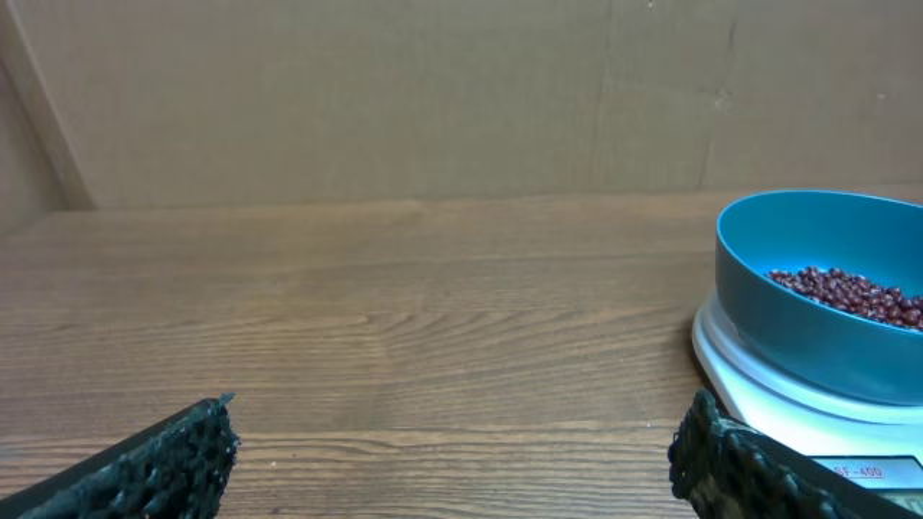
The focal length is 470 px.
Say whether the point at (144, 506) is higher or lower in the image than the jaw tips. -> lower
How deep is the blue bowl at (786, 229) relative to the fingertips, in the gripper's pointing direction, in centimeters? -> ~25.4 centimeters
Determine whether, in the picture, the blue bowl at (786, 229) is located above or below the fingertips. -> above
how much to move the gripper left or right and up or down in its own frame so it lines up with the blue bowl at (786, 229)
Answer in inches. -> 9.6 inches right, 2.4 inches down
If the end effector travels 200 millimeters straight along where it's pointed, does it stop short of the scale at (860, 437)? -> no
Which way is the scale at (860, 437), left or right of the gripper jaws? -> right
